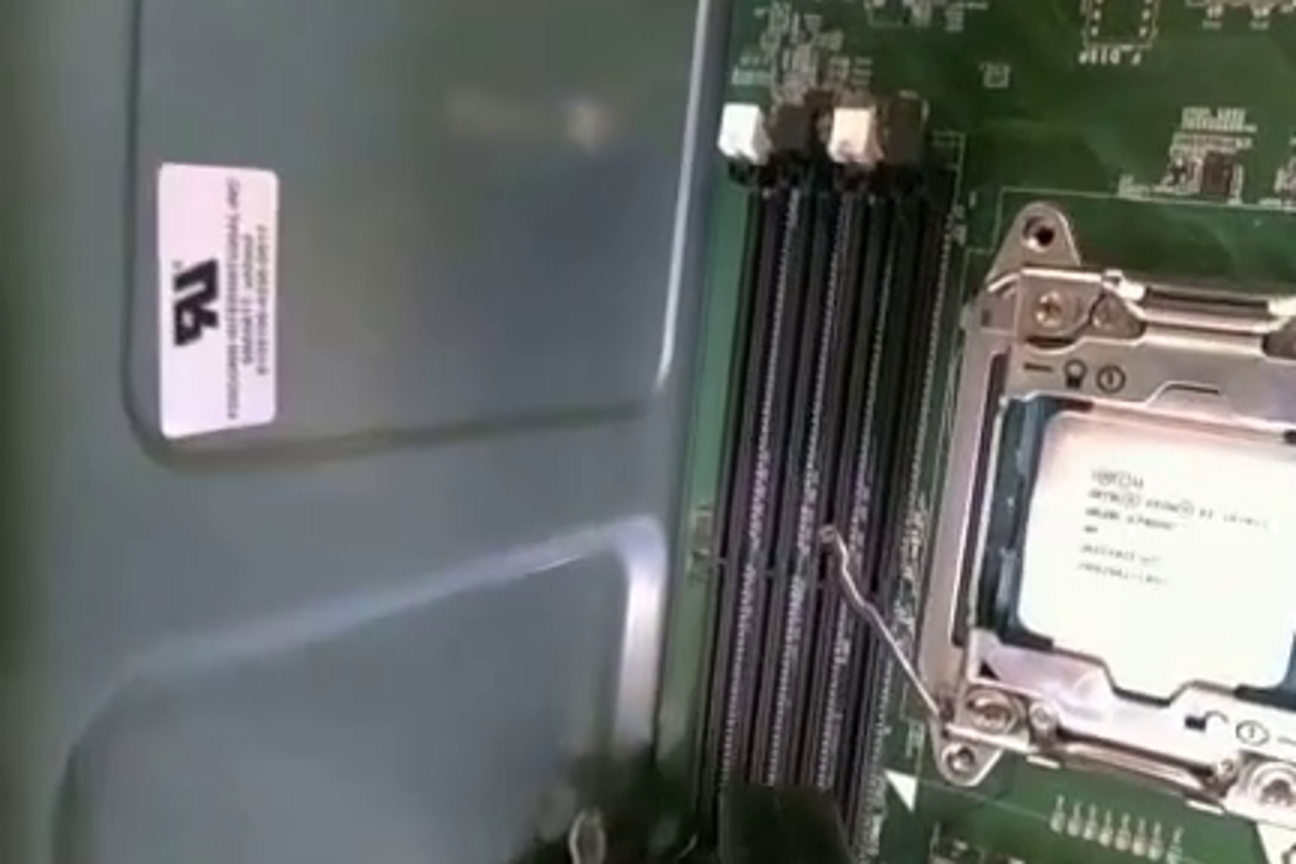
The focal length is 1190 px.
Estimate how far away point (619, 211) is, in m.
0.20
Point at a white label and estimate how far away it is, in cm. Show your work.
Pixel: (214, 208)
Edges: (217, 169), (217, 430)
Size in the image = 430 - 169 = 261 px
Physical size ~ 3.0 cm
Distance from the camera = focal length * physical size / size in the image = 1190 * 3.0 / 261 = 13.7 cm
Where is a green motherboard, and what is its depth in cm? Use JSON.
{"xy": [1201, 31], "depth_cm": 18.3}
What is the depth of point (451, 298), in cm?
17.0
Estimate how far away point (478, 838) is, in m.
0.21
